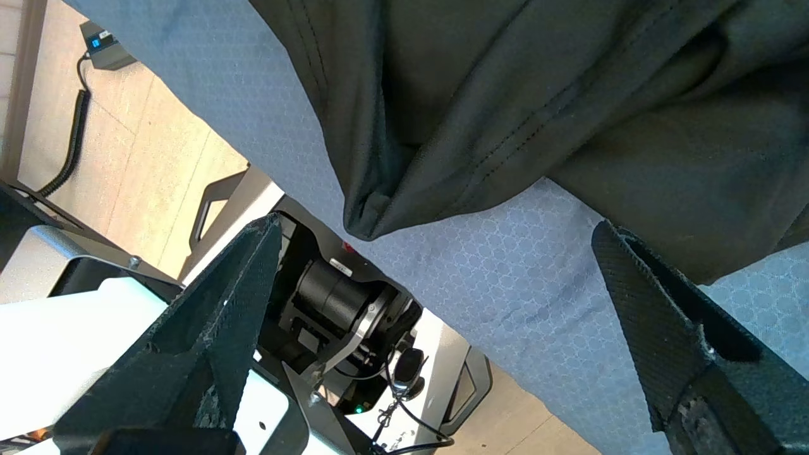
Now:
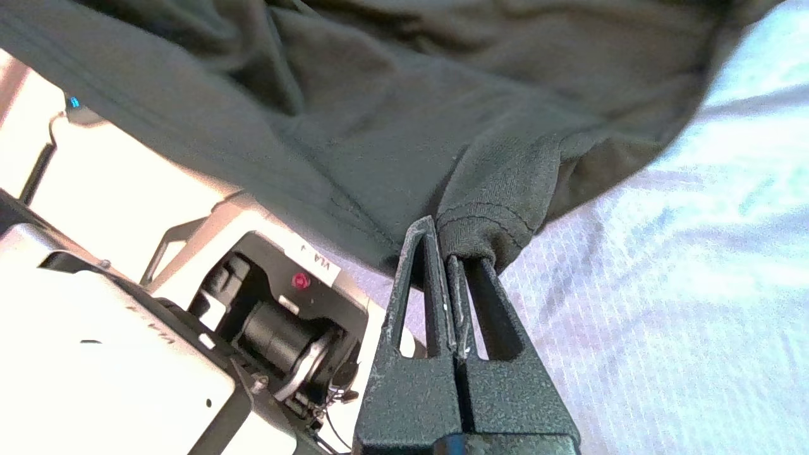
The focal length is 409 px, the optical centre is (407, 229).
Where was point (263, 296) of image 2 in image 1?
[313, 255]
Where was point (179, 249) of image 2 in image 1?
[222, 207]
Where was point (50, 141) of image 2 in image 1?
[83, 87]
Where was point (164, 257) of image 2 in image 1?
[208, 214]
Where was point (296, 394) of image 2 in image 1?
[358, 347]
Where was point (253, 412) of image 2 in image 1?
[311, 439]
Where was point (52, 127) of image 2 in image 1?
[80, 71]
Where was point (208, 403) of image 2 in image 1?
[262, 425]
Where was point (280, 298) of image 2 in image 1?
[331, 260]
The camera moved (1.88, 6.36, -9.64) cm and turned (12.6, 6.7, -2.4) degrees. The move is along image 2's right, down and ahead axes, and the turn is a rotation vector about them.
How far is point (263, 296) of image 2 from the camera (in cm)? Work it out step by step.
Match in image 1: (313, 255)
Lens distortion: small
With the camera's turn undone = (313, 255) rotated by (-12.6, -6.7, 2.4) degrees = (253, 345)
Disparity in y = 345 - 296 = 49 px
Pixels from centre = 345 - 229 = 116 px
Depth = (focal length * move down - pixels from centre * move ahead) / disparity = (409 * 6.36 - 116 * (-9.64)) / 49 = (2601.24 - (-1118.24)) / 49 = 3719.48 / 49 = 75.9 cm
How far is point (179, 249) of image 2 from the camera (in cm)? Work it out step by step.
Match in image 1: (222, 207)
Lens distortion: small
With the camera's turn undone = (222, 207) rotated by (-12.6, -6.7, 2.4) degrees = (158, 290)
Disparity in y = 290 - 249 = 41 px
Pixels from centre = 290 - 229 = 61 px
Depth = (focal length * move down - pixels from centre * move ahead) / disparity = (409 * 6.36 - 61 * (-9.64)) / 41 = (2601.24 - (-588.04)) / 41 = 3189.28 / 41 = 77.8 cm
